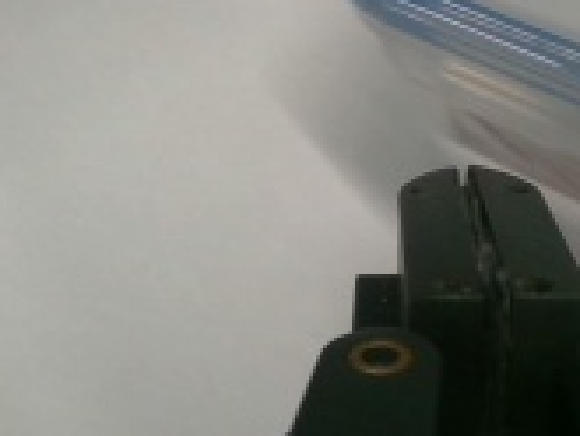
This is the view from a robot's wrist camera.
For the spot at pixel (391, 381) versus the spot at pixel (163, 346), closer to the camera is the spot at pixel (391, 381).
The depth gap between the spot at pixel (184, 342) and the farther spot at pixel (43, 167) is 3.4 cm.
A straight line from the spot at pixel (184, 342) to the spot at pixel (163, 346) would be 0.5 cm long.
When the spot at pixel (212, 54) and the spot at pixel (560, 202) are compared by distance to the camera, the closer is the spot at pixel (560, 202).
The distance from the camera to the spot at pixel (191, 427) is 14.6 cm.
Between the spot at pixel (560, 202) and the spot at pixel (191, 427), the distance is 8.0 cm.
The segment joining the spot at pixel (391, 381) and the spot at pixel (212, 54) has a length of 13.2 cm.
